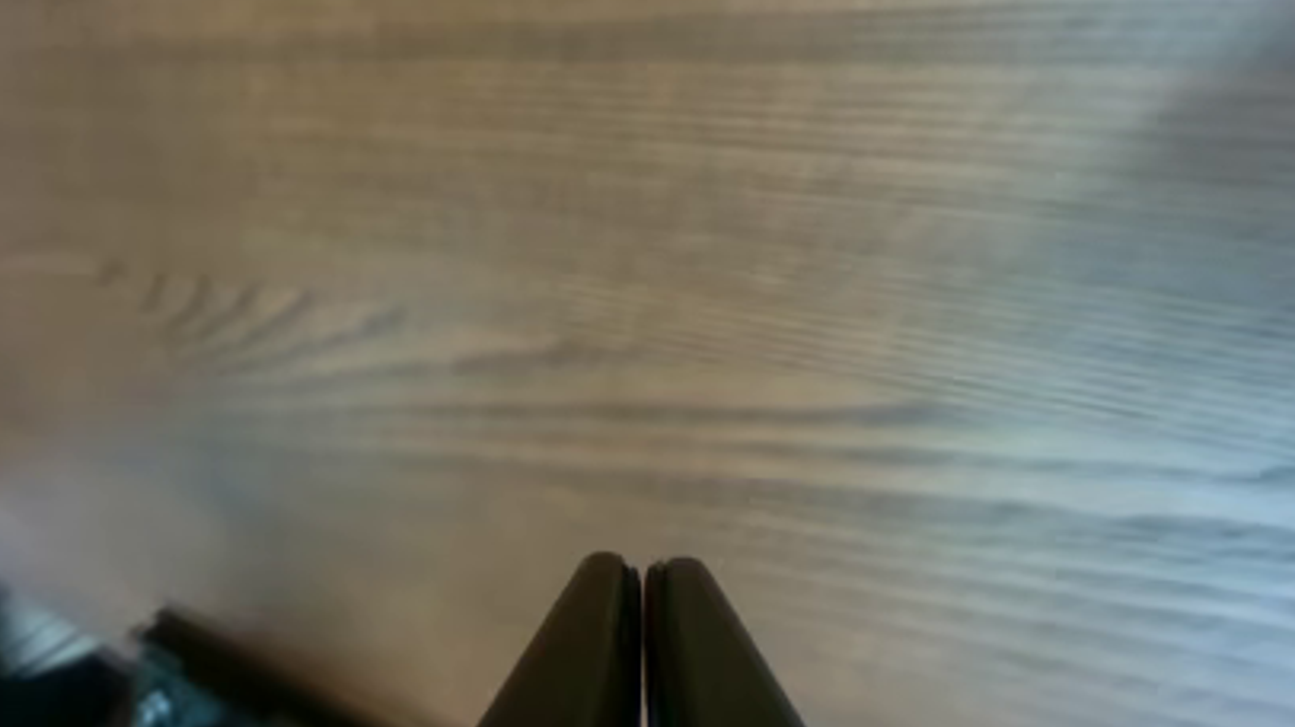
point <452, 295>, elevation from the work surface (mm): 0
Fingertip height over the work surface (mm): 147
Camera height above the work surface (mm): 208
